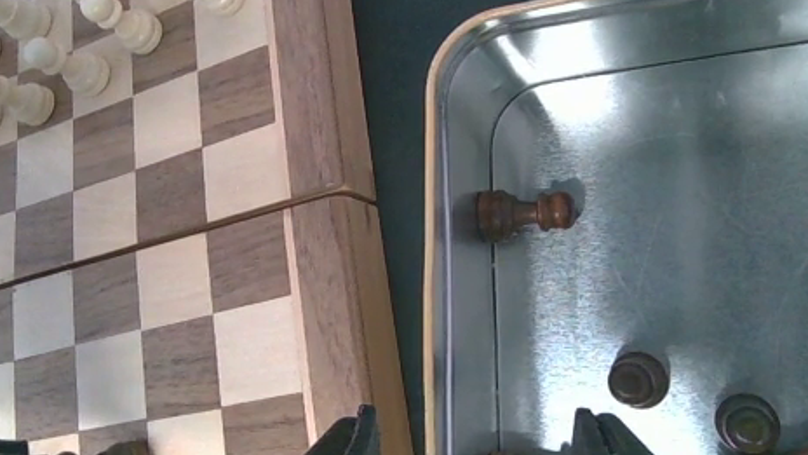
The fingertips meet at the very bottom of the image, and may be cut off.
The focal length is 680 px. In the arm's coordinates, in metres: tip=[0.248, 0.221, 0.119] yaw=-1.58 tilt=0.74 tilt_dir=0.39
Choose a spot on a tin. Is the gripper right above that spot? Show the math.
Tin: at (777, 145)
Spot straight below the gripper: (601, 410)
Gap right in the image ≈ 0.052 m
Gap up in the image ≈ 0.071 m
Image right, in the arm's axes = (cos(yaw), sin(yaw)) = (cos(-1.58), sin(-1.58)) = (-0.009, -1.000)
Image up, in the arm's axes = (-sin(yaw), cos(yaw)) = (1.000, -0.009)
Move = gap right × image right + gap up × image up = 0.052 × (-0.009, -1.000) + 0.071 × (1.000, -0.009) = (0.071, -0.053) m
Target = tip + move = (0.248, 0.221) + (0.071, -0.053) = (0.319, 0.168) m
Length of the move = √(0.071² + (-0.053)²) = 0.089 m
Lined up (within 0.02 m)? 0.089 ≥ 0.02, so no
